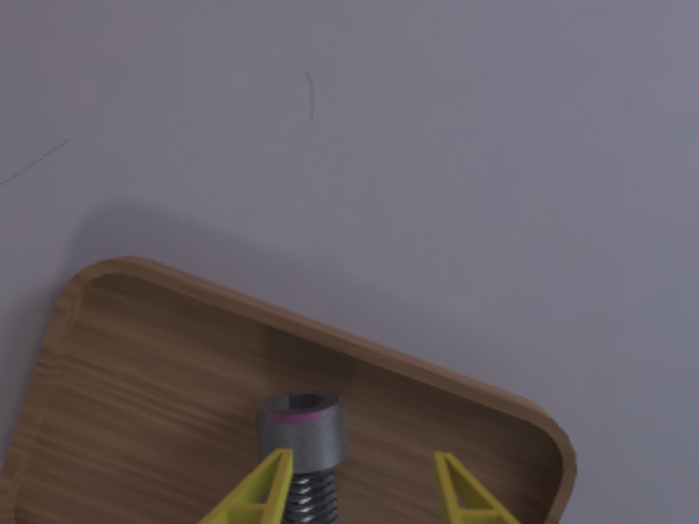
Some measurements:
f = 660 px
measured distance the bolt seen at column 309, row 480 to the tray seen at column 183, row 439: 5 cm
the bolt seen at column 309, row 480 camera depth: 21 cm
distance camera to the tray seen at column 183, row 439: 24 cm
the spot at column 84, row 285 distance from lens: 22 cm
the spot at column 297, row 153 camera distance: 23 cm
the spot at column 279, row 82 depth: 23 cm
the spot at column 376, row 466 observed depth: 24 cm
the spot at column 496, row 169 camera range: 23 cm
